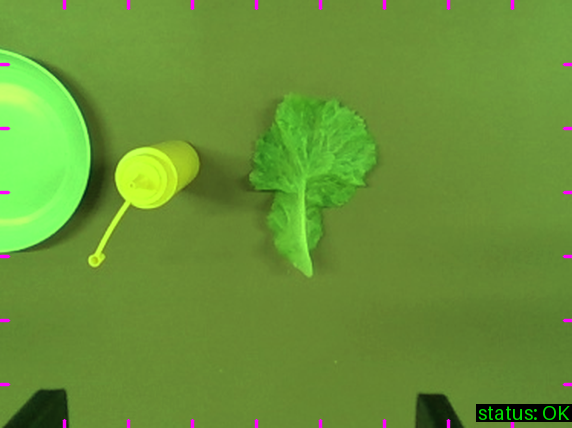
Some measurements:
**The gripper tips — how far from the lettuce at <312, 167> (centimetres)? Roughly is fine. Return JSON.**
{"estimate_cm": 42}

